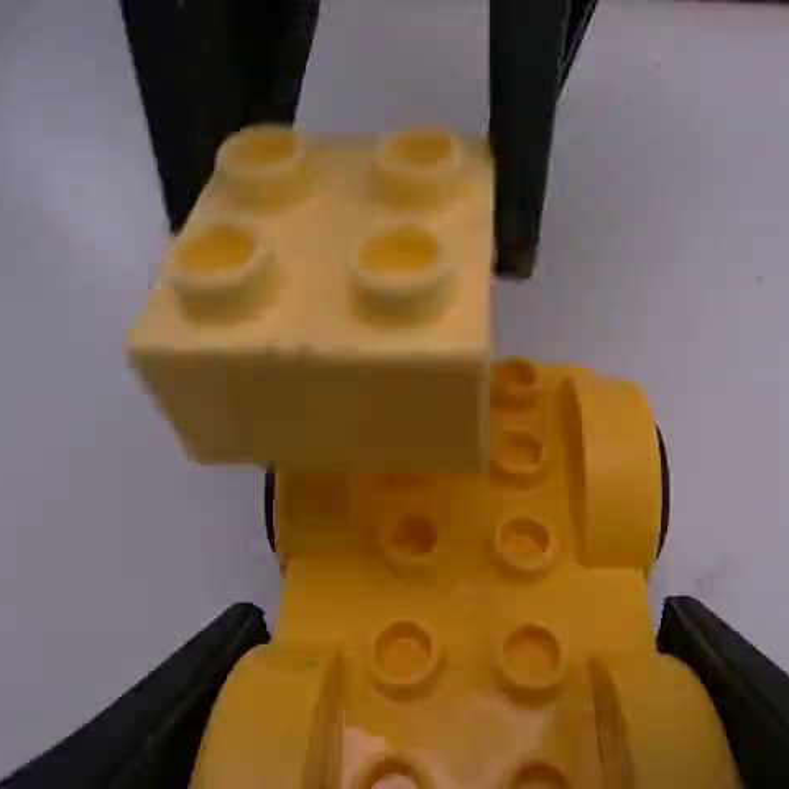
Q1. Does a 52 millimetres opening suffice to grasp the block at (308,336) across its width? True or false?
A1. True.

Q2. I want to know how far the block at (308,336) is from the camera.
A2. 57 millimetres from the camera.

